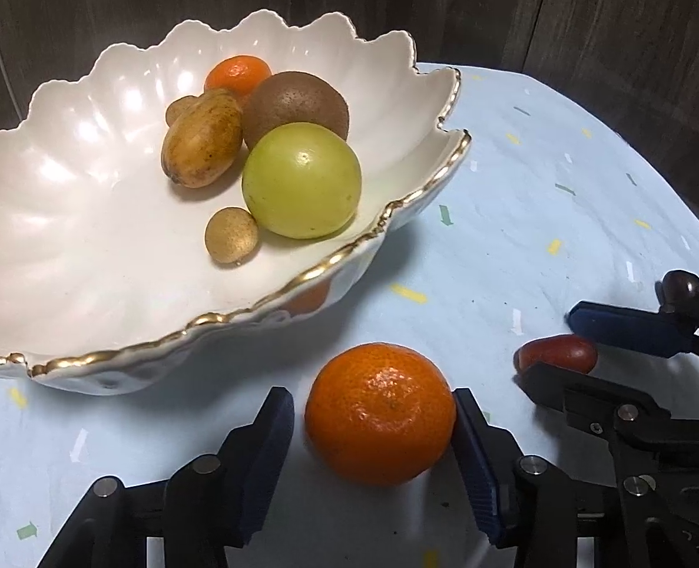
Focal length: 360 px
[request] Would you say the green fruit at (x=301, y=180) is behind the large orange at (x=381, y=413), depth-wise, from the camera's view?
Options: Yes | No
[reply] Yes
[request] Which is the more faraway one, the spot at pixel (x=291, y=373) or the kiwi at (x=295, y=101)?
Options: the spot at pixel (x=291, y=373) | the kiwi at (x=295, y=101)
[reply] the kiwi at (x=295, y=101)
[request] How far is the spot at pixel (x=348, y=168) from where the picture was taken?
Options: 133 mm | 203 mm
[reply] 133 mm
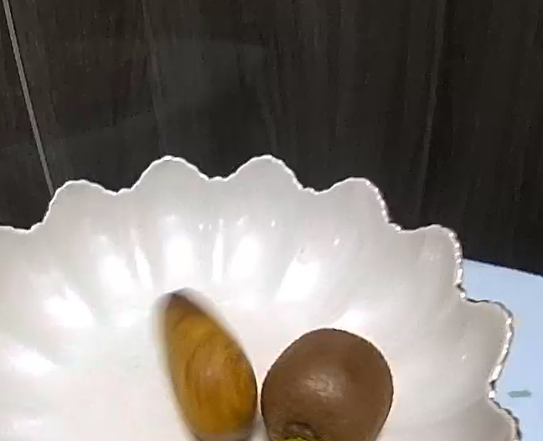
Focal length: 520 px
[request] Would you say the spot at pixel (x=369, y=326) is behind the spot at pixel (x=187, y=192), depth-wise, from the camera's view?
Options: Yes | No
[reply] No
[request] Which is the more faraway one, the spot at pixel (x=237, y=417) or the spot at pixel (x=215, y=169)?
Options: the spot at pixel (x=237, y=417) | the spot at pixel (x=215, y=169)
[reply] the spot at pixel (x=215, y=169)
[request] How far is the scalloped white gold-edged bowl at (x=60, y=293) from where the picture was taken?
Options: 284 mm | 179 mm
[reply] 284 mm
